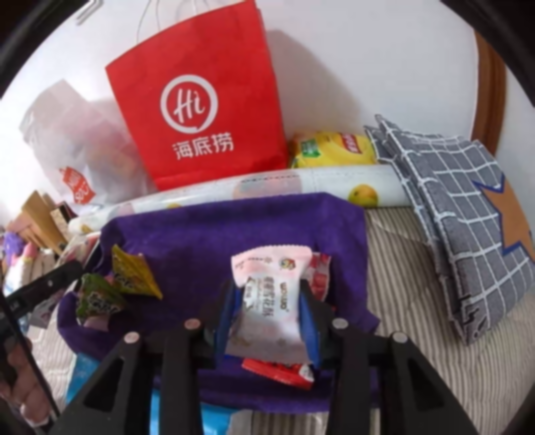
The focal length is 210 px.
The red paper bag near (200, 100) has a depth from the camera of 8.3 inches.
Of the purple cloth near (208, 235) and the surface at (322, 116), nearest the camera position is the purple cloth near (208, 235).
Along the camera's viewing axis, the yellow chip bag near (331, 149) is 11.1 inches out.
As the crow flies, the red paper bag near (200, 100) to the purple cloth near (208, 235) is 6.8 inches.
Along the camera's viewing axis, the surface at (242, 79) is 7.3 inches out.
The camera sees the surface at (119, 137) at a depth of 11.0 inches.
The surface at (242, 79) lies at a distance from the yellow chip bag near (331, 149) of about 6.5 inches.
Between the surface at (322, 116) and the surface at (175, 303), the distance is 14.2 inches.
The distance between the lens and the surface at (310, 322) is 3.2 inches.
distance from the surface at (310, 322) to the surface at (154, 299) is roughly 7.2 inches
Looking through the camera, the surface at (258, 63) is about 6.6 inches away.
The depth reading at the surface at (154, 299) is 7.6 inches.
